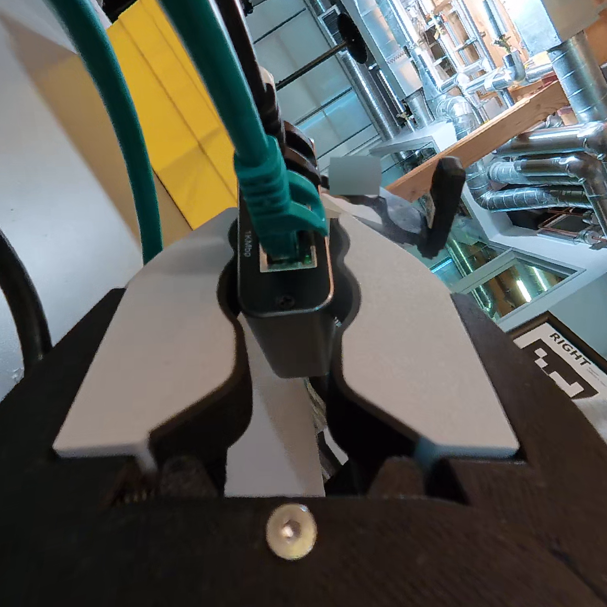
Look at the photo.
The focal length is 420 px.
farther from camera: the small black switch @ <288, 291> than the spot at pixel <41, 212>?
No.
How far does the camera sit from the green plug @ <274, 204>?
About 79 millimetres.
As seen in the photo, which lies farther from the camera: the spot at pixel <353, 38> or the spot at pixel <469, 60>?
The spot at pixel <469, 60>.
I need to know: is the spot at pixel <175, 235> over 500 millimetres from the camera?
No.
